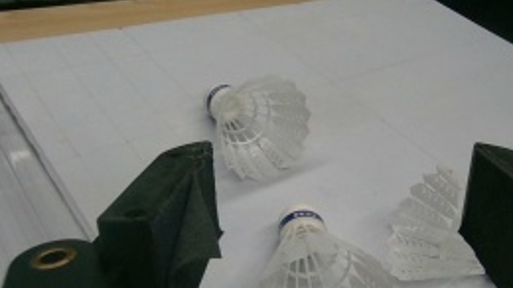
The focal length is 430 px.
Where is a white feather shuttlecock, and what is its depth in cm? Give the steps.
Location: (431, 255)
Endpoints: (415, 186), (438, 276)
Span in the image = sqrt((438 - 415)^2 + (276 - 186)^2) = 93 px
True span ≈ 5.3 cm
Distance = focal length * true span / span in the image = 430 * 5.3 / 93 = 24.5 cm
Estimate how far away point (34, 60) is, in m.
0.32
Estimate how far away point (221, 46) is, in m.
0.38
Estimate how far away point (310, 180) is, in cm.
27.8
